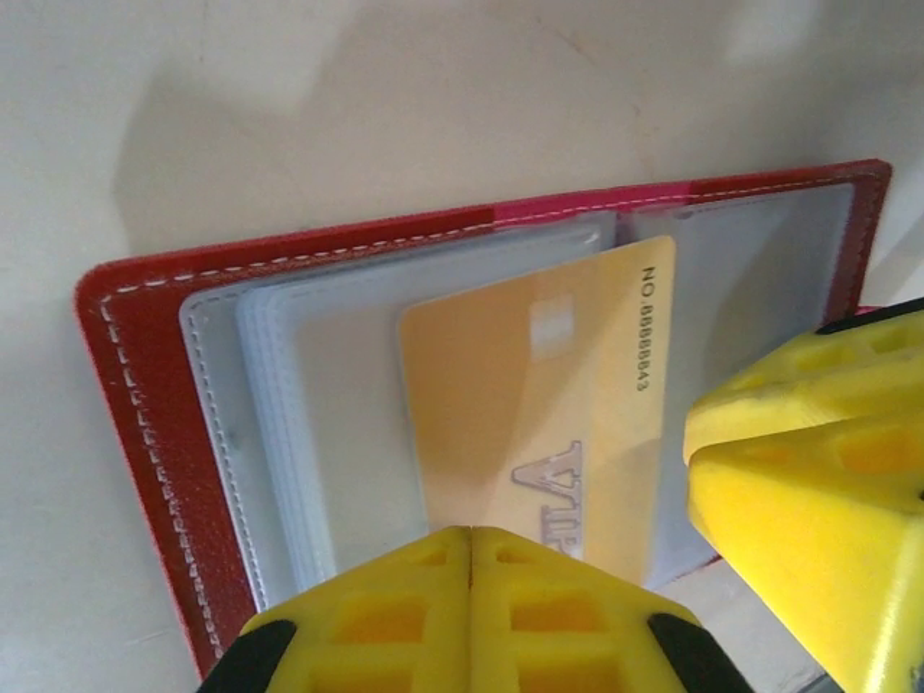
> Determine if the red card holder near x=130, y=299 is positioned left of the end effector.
Yes.
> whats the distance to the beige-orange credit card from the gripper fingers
3 cm.
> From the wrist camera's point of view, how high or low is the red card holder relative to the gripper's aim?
Up by 5 cm.
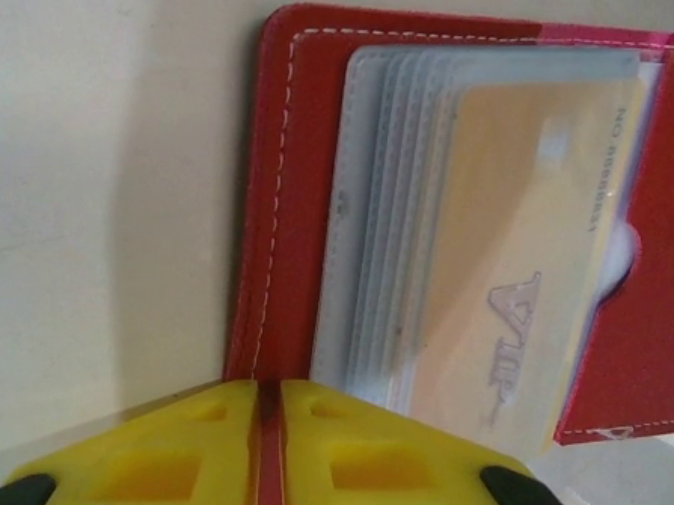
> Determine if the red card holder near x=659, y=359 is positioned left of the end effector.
No.
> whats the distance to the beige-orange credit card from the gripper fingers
6 cm.
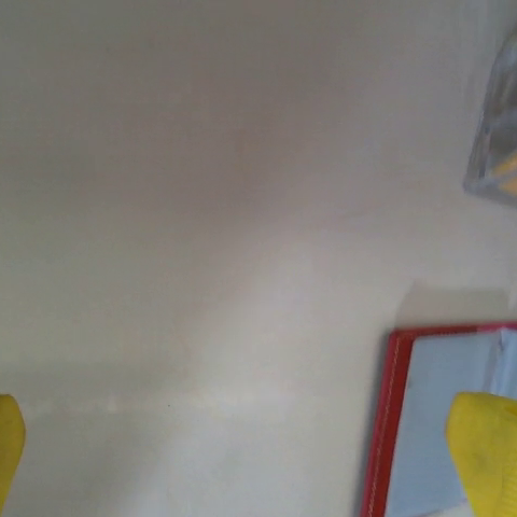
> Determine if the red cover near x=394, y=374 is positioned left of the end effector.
No.
